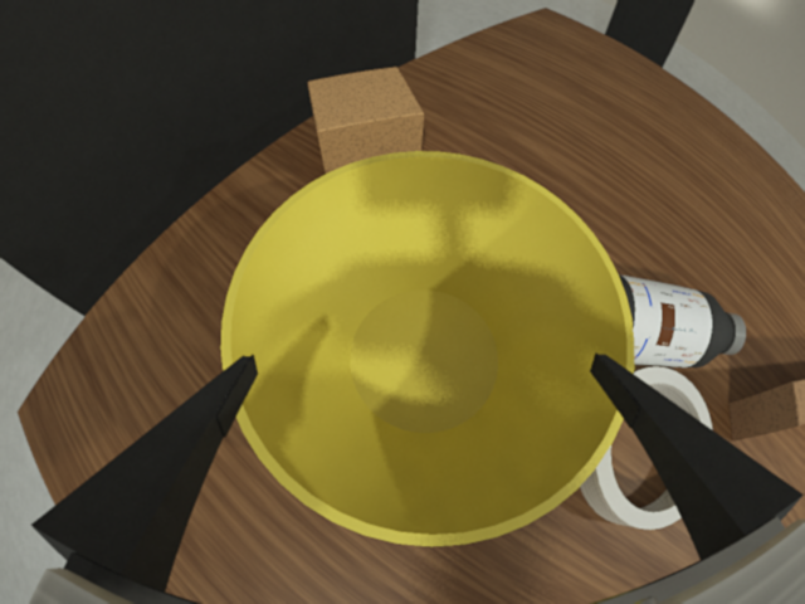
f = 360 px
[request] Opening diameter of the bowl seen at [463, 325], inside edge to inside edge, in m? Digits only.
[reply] 0.163
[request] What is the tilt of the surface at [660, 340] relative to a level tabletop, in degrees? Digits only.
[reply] 46
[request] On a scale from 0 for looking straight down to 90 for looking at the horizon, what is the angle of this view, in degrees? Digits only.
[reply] 24
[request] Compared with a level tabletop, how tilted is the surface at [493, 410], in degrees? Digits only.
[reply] 54
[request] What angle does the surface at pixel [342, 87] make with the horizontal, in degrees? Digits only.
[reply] 0
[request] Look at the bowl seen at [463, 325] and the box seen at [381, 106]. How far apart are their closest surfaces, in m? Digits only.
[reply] 0.053
